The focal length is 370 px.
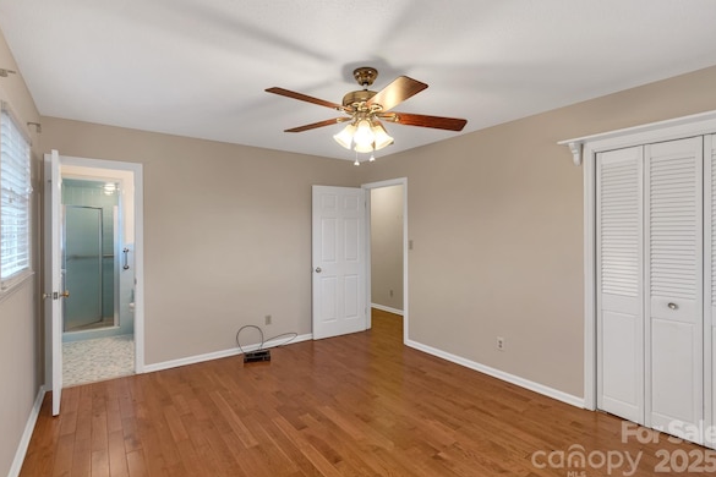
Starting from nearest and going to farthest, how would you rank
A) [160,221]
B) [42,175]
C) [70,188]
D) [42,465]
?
[42,465]
[42,175]
[160,221]
[70,188]

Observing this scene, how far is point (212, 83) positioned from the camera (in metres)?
2.53

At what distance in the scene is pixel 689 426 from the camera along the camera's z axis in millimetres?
2504

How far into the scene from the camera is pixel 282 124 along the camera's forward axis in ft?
11.4

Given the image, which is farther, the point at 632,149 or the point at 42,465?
the point at 632,149

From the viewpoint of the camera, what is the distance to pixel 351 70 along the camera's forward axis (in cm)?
233

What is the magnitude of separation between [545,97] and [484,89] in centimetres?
55

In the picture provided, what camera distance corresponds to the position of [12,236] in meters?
2.19

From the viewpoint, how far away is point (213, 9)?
5.60 ft

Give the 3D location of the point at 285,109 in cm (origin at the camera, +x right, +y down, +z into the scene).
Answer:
(-60, -108, 305)

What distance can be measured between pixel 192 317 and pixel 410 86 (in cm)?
342

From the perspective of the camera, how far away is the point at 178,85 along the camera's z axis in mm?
2553

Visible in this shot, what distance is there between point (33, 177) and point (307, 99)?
8.33 ft

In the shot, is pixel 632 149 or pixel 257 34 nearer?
pixel 257 34

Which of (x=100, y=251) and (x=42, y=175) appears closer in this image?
(x=42, y=175)

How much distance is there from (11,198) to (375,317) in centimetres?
487

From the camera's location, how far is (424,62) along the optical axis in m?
2.25

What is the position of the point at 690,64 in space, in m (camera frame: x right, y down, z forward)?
(2.09, -1.10, 2.31)

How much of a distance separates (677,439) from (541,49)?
8.97 ft

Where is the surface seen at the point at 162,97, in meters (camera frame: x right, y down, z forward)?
(-1.50, -1.08, 2.78)

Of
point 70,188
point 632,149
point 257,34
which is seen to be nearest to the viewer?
point 257,34

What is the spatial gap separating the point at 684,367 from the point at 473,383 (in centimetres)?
156

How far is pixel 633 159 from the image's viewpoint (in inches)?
106
